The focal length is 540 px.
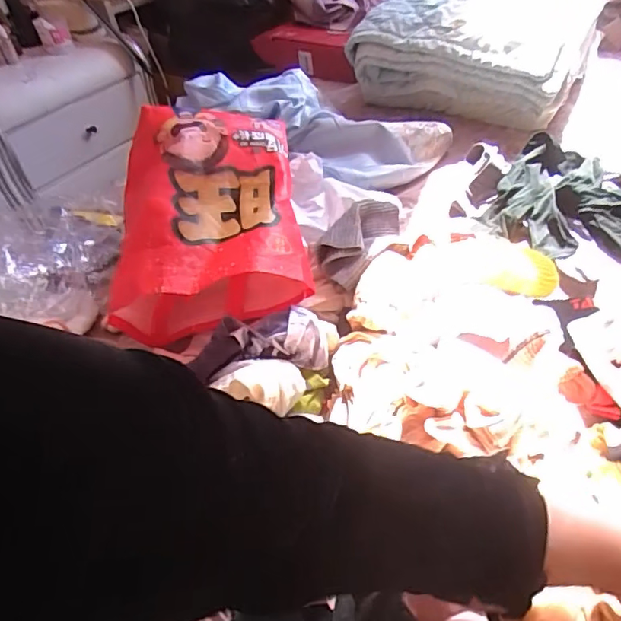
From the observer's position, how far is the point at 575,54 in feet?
3.356

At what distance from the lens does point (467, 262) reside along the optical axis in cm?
67.2

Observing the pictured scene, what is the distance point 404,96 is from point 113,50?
0.846 m

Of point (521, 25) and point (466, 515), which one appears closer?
point (466, 515)

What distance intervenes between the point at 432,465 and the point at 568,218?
0.656 meters

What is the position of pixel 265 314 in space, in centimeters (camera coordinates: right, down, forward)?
(-5.5, 0.3, 70.3)

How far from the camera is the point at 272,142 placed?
78.1 cm

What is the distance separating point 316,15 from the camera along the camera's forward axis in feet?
4.783

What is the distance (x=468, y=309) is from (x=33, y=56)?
1387mm

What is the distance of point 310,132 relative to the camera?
103.0 cm

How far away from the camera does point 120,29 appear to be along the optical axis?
5.155 feet

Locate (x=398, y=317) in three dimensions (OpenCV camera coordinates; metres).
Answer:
(0.110, 0.007, 0.655)

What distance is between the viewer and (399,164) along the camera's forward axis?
3.263 ft

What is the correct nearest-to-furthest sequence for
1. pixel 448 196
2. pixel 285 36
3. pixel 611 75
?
pixel 448 196 < pixel 611 75 < pixel 285 36

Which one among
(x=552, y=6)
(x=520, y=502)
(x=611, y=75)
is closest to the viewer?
(x=520, y=502)

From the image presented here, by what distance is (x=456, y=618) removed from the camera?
0.416 meters

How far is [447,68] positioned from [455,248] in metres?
0.566

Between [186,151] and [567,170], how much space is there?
0.652 metres

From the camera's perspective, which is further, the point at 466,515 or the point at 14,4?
the point at 14,4

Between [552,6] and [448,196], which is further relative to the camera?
[552,6]

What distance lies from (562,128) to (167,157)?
2.795ft

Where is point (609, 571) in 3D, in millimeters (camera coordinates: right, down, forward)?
(200, 173, 350)

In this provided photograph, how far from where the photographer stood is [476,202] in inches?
36.41
